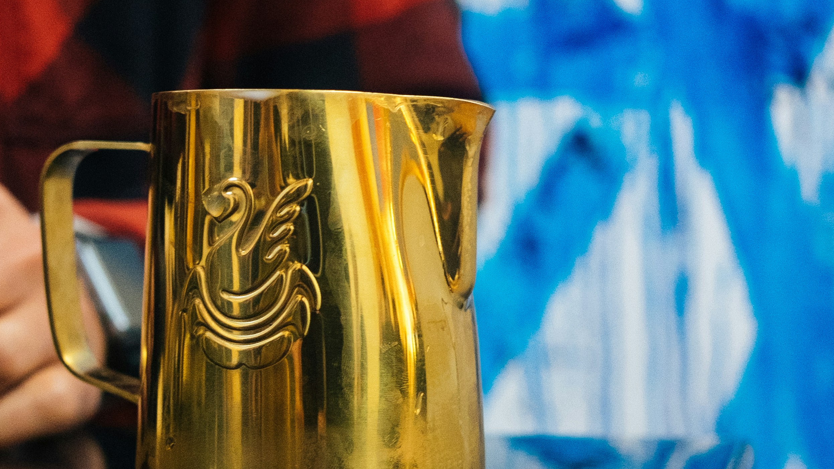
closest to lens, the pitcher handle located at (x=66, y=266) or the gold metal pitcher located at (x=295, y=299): the gold metal pitcher
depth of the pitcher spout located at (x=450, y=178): 41.1 centimeters
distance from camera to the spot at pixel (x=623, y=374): 96.5 centimeters
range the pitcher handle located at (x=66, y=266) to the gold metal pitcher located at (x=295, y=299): 9.4 centimeters
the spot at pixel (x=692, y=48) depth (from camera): 93.7 centimeters
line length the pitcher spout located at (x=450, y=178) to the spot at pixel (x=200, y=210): 5.9 centimeters
